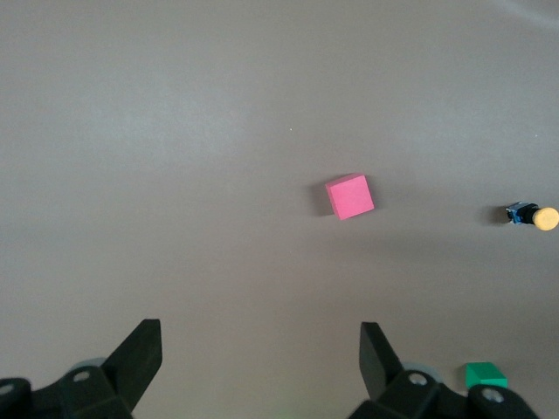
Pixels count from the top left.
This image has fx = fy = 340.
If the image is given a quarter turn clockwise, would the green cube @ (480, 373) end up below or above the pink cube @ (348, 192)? below
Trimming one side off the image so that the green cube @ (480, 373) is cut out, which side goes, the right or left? right
